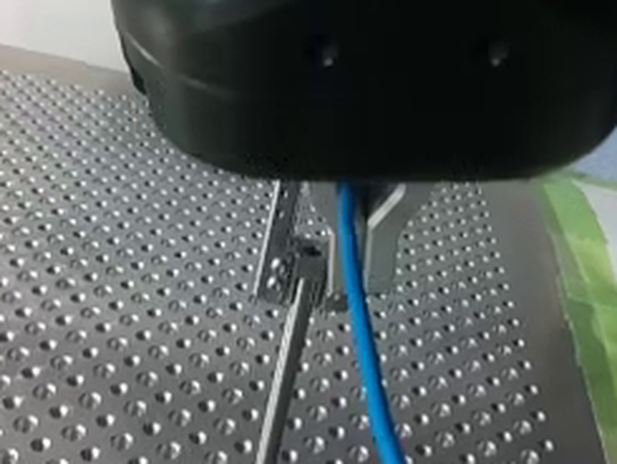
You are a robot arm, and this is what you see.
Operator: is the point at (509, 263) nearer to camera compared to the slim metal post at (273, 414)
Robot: nope
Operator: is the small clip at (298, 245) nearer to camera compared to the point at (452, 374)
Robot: yep
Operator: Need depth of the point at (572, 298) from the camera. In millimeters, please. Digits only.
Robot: 490
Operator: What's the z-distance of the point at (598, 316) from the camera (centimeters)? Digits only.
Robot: 47.6
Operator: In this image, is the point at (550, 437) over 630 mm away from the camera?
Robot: nope
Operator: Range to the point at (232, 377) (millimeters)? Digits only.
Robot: 365
